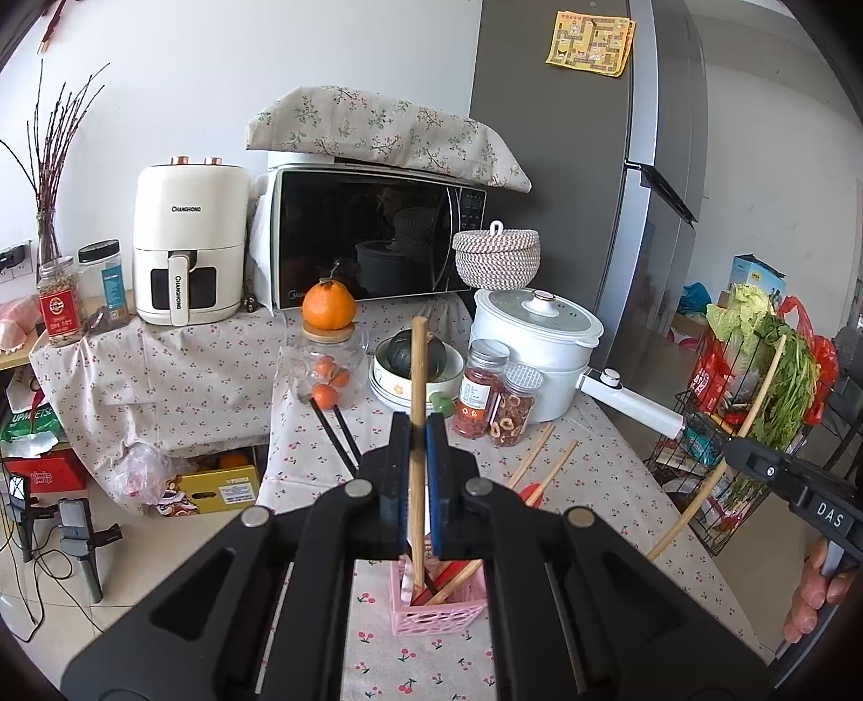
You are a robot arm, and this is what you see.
Q1. For someone standing behind the camera and looking the same way, is the long handle at 178,261 to their right or left?
A1. Left

Q2. Always grabbing the leftmost remaining item in view, which of the long handle at 178,261 or the squash at 328,305 gets picked second?
A2. The squash

